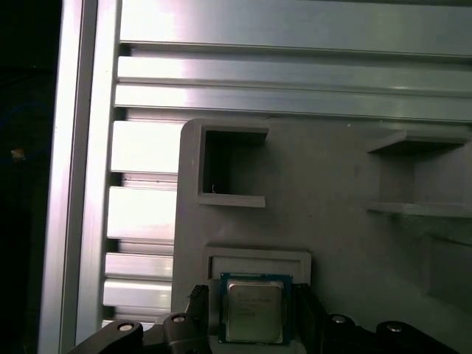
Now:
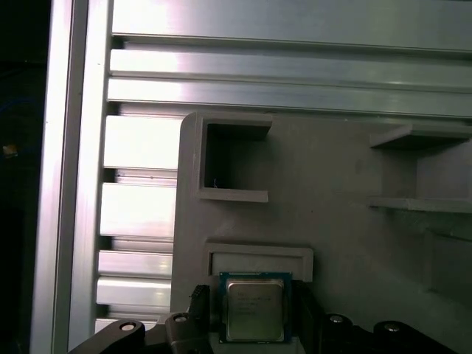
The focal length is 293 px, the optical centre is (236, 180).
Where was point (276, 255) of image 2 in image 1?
[278, 257]
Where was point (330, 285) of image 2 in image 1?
[330, 287]
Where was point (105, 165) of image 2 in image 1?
[112, 169]
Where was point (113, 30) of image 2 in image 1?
[121, 38]
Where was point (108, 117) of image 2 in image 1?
[115, 123]
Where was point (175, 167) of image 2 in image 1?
[177, 172]
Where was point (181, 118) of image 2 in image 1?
[183, 124]
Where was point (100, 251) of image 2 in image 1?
[107, 254]
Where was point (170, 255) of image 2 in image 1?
[172, 258]
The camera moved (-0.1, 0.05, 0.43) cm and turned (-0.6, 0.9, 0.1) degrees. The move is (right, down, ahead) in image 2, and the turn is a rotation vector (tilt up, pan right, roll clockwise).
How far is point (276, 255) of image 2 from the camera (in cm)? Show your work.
In image 1: (278, 257)
Lens distortion: small
Without the rotation = (278, 257) rotated by (0.6, -0.9, -0.1) degrees = (273, 253)
Parallax in x = 273 - 276 = -3 px, too small to triangulate
Depth: about 15.3 cm
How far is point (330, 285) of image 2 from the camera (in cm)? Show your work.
In image 1: (330, 287)
Lens distortion: small
Without the rotation = (330, 287) rotated by (0.6, -0.9, -0.1) degrees = (325, 283)
Parallax in x = 325 - 330 = -5 px, too small to triangulate
Depth: about 16.2 cm
